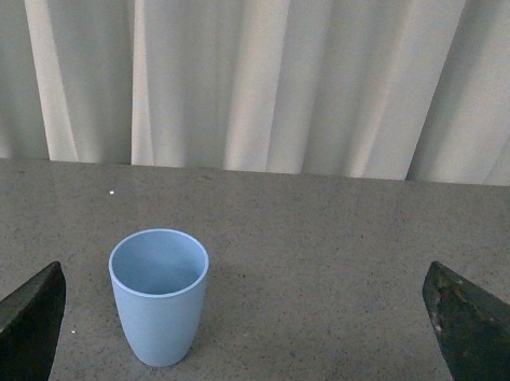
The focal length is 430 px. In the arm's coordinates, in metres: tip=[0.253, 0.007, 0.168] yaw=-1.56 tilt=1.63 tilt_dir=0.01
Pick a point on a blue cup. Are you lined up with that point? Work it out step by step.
Blue cup: pixel (159, 266)
Going straight down, the gripper lands: below the picture
Offset right in the picture: about -0.041 m
Offset up in the picture: about 0.239 m
Picture right, in the arm's axes = (cos(yaw), sin(yaw)) = (cos(-1.56), sin(-1.56)) = (0.011, -1.000)
Picture up, in the arm's axes = (-sin(yaw), cos(yaw)) = (1.000, 0.011)
Move = offset right * picture right + offset up * picture up = -0.041 * (0.011, -1.000) + 0.239 * (1.000, 0.011) = (0.239, 0.044) m
Target = tip + move = (0.253, 0.007) + (0.239, 0.044) = (0.492, 0.051) m
Distance to move = sqrt(0.239^2 + 0.044^2) = 0.243 m
Lined up (within 0.02 m)? 0.243 >= 0.02, so no
